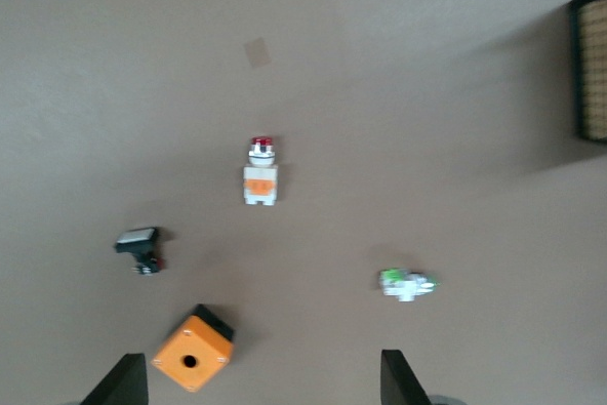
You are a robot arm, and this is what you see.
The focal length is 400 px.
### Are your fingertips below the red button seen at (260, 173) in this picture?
Yes.

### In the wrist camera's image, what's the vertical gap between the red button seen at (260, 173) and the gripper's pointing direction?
Up by 7.8 cm.

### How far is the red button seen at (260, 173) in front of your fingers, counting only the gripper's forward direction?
Around 32.3 cm.

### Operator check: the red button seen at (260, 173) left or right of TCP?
Left.

